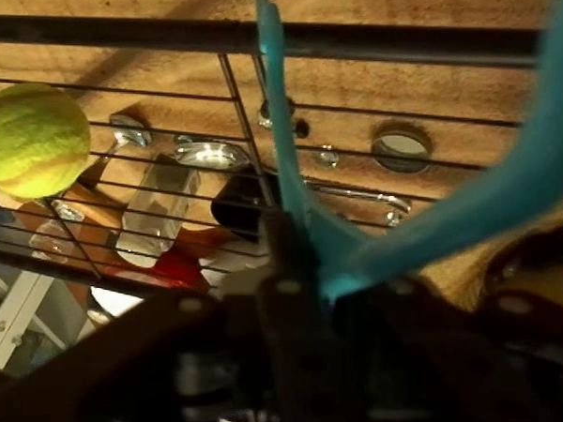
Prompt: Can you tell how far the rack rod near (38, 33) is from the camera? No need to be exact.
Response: 0.33 metres

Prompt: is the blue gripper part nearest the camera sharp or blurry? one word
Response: blurry

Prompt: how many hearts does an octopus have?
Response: three

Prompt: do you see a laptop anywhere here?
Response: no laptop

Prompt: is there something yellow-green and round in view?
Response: yes, at the left

